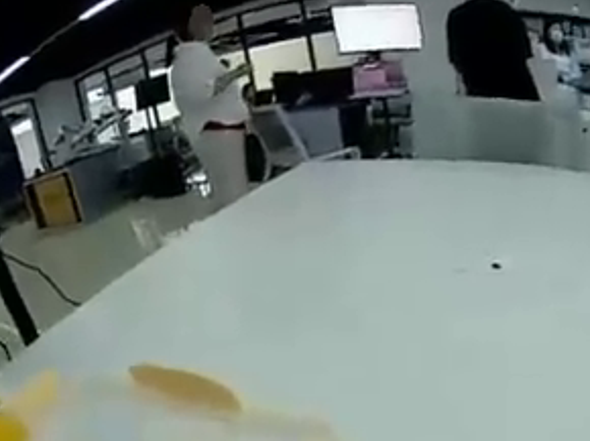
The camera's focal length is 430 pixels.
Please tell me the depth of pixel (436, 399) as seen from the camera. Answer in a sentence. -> Pixel (436, 399) has a depth from the camera of 0.9 ft.
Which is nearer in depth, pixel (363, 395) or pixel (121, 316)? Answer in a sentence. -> Between pixel (363, 395) and pixel (121, 316), the one closer to the camera is pixel (363, 395).
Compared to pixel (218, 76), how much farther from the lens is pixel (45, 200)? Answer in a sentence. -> The camera's distance to pixel (45, 200) is greater than its distance to pixel (218, 76) by 7.6 ft.
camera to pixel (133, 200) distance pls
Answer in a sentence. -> From where the picture was taken, pixel (133, 200) is about 14.6 ft away.
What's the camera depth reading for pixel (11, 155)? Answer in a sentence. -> The distance from the camera to pixel (11, 155) is 15.8 ft.
